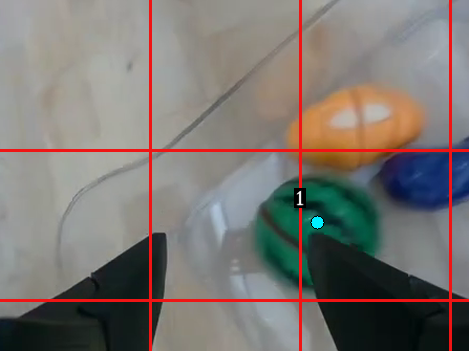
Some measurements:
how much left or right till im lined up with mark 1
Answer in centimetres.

4.3 cm to the right

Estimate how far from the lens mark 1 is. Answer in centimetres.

16.9 cm

